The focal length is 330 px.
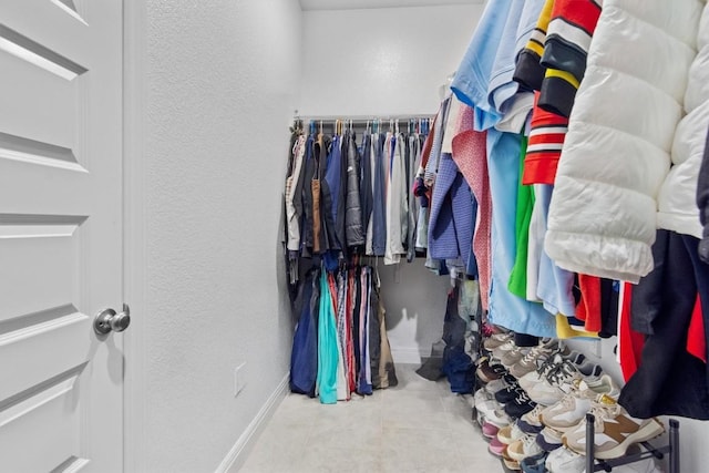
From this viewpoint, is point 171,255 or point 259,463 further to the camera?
point 259,463

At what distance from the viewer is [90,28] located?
0.71m

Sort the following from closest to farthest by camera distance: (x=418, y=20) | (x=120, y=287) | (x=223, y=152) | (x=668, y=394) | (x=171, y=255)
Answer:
(x=668, y=394)
(x=120, y=287)
(x=171, y=255)
(x=223, y=152)
(x=418, y=20)

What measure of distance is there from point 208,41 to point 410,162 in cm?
133

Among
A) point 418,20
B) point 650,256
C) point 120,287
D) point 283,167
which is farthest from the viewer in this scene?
point 418,20

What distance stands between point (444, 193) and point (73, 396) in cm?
116

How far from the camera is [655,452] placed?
3.09 ft

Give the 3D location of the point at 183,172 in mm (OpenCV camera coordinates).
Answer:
(-537, -202, 1026)

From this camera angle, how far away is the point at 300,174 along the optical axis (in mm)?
2029

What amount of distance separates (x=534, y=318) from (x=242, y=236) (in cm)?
116

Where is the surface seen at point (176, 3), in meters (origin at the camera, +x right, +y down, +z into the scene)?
(-0.54, -0.70, 0.99)

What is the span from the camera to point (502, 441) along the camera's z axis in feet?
4.79

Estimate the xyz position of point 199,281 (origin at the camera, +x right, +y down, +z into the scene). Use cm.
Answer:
(-53, 16, 113)

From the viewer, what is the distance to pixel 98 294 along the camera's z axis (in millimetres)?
752

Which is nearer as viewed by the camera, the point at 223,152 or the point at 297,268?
the point at 223,152

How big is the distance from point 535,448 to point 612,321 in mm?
886

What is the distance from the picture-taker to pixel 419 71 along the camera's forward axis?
100 inches

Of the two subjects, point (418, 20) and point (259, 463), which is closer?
point (259, 463)

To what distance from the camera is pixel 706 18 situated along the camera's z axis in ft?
1.58

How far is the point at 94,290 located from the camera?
743 millimetres

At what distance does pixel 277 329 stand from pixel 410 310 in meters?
1.12

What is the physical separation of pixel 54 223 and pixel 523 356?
5.75 feet

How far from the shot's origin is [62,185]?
65 cm
